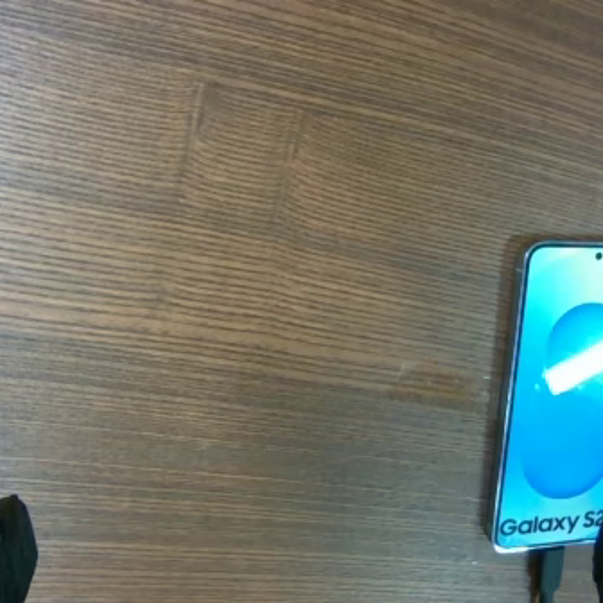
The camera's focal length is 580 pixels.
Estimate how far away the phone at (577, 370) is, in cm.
27.5
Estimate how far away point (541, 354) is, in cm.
25.5
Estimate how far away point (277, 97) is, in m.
0.21
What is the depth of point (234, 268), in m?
0.22
